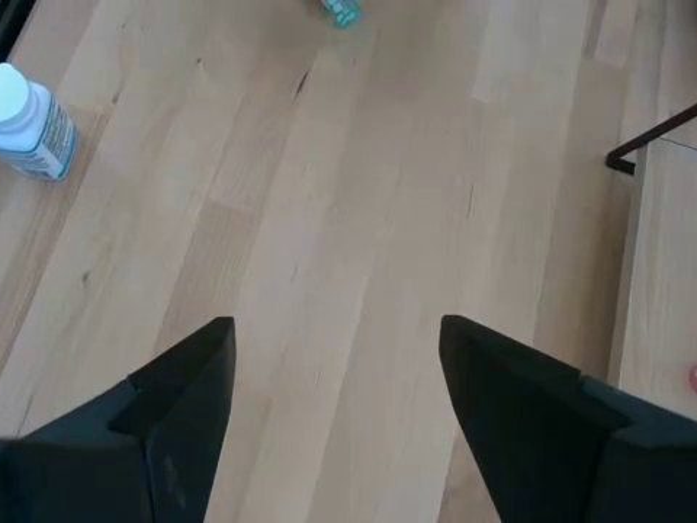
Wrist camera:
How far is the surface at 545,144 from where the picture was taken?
I'd say 437mm.
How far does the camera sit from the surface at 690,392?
363mm from the camera.
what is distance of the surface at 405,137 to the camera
411mm from the camera.
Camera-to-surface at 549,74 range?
The camera is 454mm from the surface at 549,74.
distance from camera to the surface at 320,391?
It's 354mm away.
